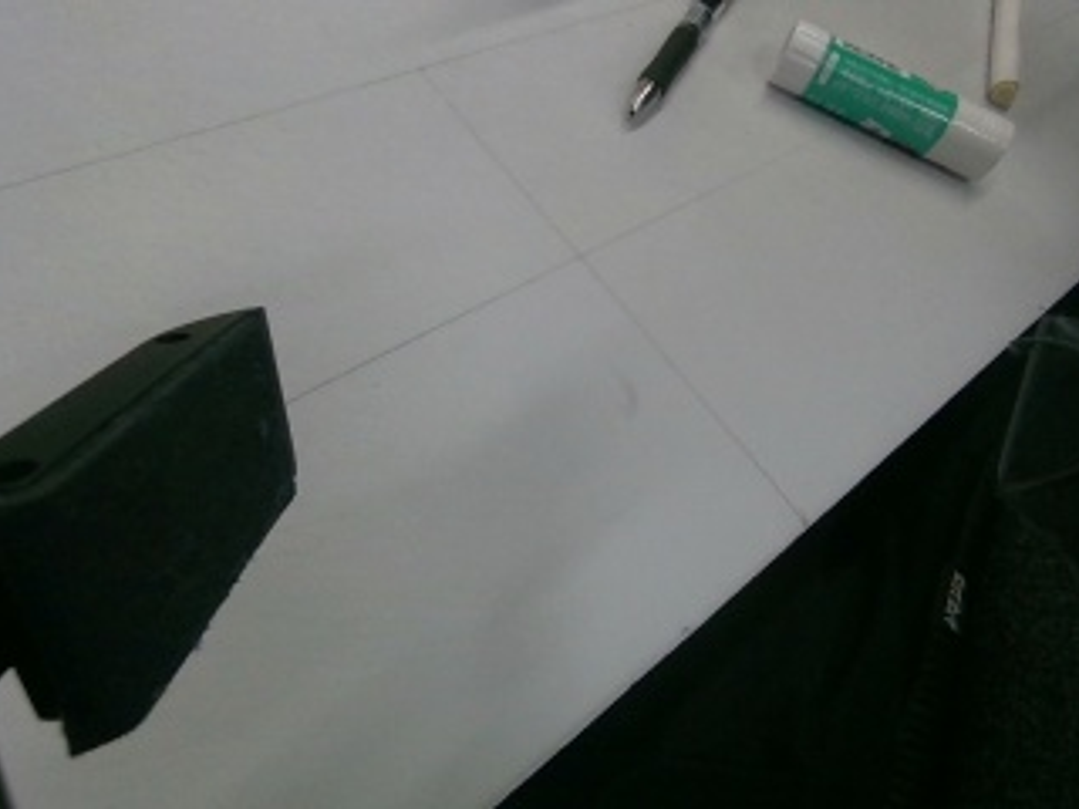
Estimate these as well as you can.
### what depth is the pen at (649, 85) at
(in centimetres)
26.8 centimetres

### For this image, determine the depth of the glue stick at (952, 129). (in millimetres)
284 millimetres

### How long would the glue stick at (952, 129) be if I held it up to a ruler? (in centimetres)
9.3 centimetres

